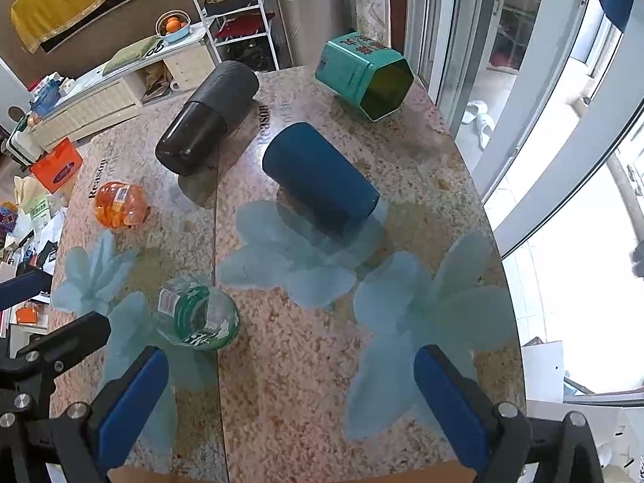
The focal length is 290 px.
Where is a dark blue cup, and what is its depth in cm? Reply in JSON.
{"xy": [299, 158], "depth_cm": 27.6}
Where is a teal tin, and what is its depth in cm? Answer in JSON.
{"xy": [365, 71], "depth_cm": 28.2}
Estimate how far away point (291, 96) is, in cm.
40.6
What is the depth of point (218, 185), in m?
0.37
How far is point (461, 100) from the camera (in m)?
0.86
